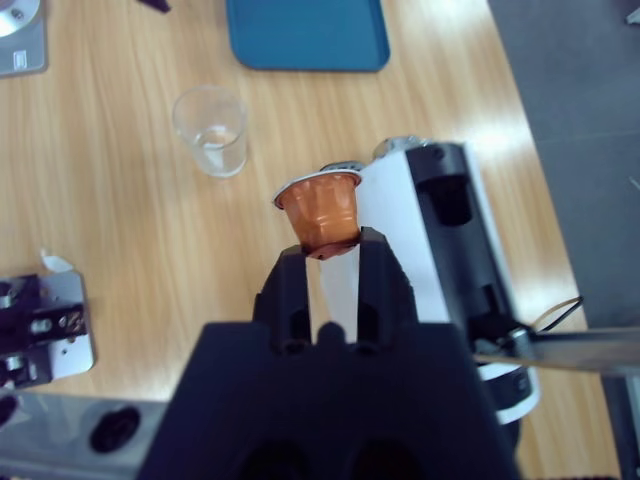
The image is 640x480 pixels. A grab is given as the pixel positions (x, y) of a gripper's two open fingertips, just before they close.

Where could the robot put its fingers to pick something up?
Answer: [[167, 130], [192, 123]]

